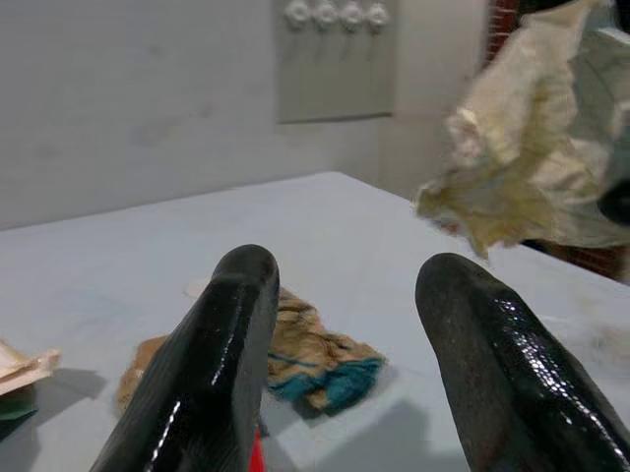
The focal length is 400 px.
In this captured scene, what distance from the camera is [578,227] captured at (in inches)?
7.15

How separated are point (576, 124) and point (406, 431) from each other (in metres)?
0.194

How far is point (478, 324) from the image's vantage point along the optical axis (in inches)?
2.79

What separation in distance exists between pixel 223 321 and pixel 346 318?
306 millimetres

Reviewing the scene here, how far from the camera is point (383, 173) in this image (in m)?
0.962

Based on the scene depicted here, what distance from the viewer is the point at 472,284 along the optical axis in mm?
80

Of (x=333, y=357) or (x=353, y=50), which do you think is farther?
(x=353, y=50)

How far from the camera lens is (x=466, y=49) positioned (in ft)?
3.143

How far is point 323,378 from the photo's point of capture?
26.3 cm

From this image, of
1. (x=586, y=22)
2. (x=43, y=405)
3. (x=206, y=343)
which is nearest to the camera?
(x=206, y=343)

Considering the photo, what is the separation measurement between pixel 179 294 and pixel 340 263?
0.597 feet

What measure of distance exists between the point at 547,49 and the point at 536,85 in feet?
0.049

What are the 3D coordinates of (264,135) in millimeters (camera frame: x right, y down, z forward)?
(-118, -218, 856)

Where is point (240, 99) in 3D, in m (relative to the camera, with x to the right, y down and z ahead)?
(-0.166, -0.289, 0.838)

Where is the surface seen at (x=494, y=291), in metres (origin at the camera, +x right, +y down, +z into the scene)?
(0.033, 0.011, 0.075)

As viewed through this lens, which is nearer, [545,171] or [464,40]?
[545,171]

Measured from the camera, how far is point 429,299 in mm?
98

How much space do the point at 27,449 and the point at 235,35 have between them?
0.789 m

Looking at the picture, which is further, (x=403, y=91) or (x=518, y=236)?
(x=403, y=91)

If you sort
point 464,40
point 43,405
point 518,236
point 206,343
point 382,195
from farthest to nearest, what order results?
point 464,40, point 382,195, point 43,405, point 518,236, point 206,343

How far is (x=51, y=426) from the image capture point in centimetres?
25.9

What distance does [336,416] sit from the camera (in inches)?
10.16

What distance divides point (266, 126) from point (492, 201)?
0.724 m
